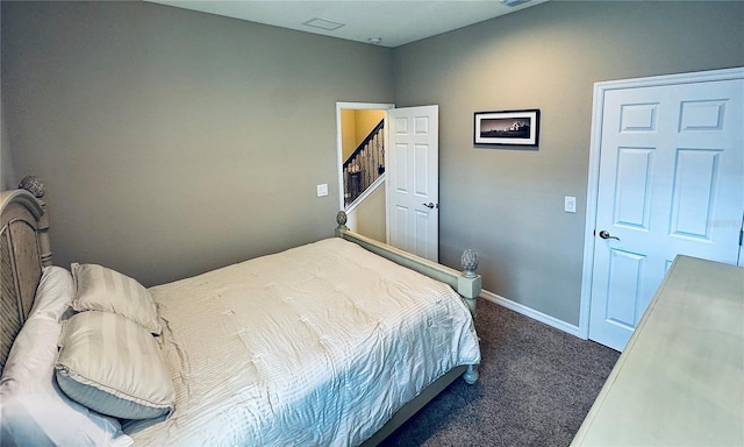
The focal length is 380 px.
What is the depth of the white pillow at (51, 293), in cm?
178.1
